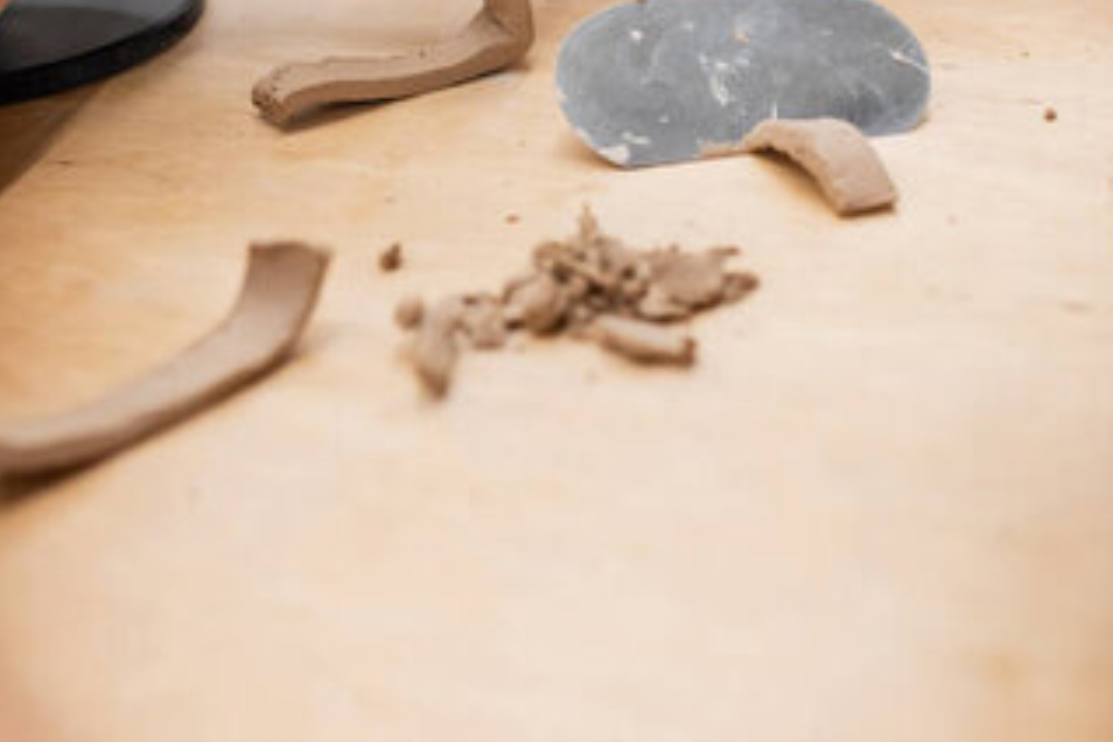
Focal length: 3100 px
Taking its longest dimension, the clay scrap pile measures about 8.4 cm.
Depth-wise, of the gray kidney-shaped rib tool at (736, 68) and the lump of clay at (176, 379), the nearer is the lump of clay.
